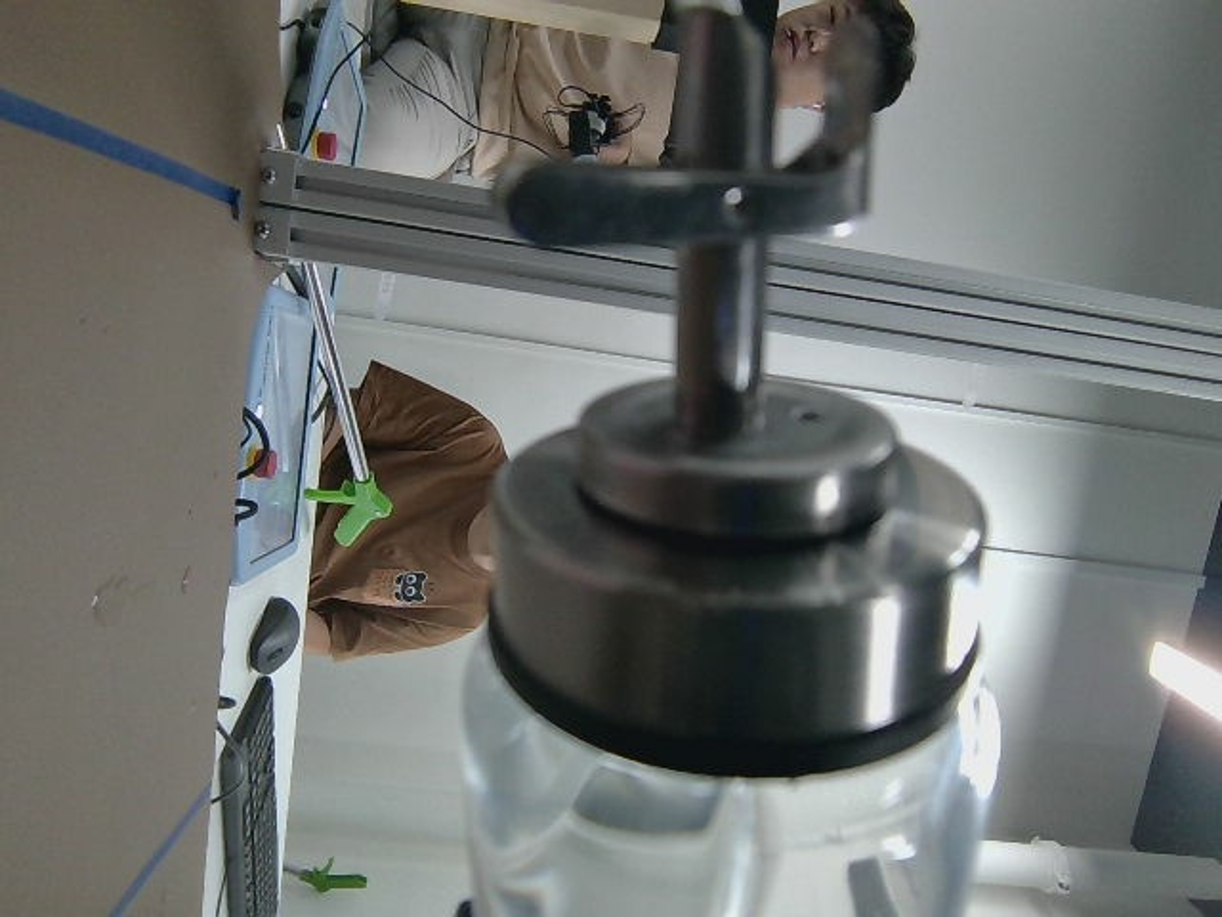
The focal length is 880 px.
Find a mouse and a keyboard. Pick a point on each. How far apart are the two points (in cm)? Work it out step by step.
Mouse: at (273, 640), depth ≈ 106.4 cm
Keyboard: at (249, 763), depth ≈ 102.7 cm
Gap across the image ≈ 13.5 cm
Depth gap = 106.4 - 102.7 = 3.7 cm
Total distance = sqrt(gap across the image^2 + depth gap^2) = sqrt(13.5^2 + 3.7^2) = 14.0 cm
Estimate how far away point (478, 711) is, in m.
0.246
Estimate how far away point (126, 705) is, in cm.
46.6
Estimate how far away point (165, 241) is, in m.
0.436
